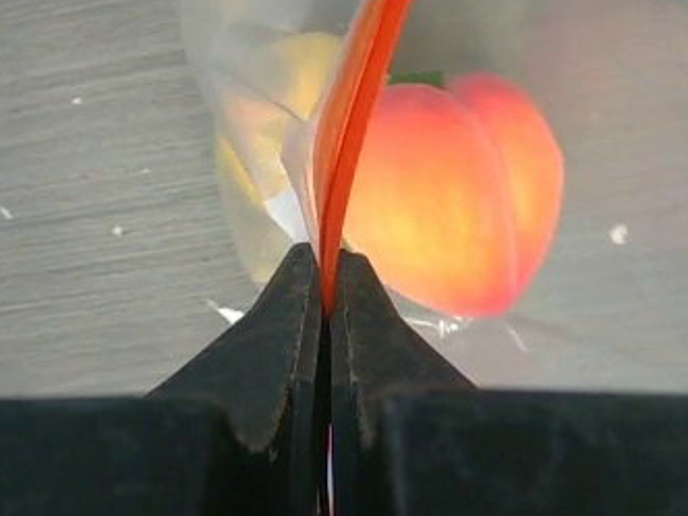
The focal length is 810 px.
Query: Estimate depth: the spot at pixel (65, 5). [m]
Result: 0.357 m
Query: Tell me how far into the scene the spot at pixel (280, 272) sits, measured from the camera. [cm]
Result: 13.2 cm
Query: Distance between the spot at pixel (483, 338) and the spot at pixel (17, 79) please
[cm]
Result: 25.4 cm
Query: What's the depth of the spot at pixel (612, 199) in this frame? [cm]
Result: 37.5 cm
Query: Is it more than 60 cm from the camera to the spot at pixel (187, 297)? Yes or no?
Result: No
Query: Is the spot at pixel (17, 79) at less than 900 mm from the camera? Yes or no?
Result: Yes
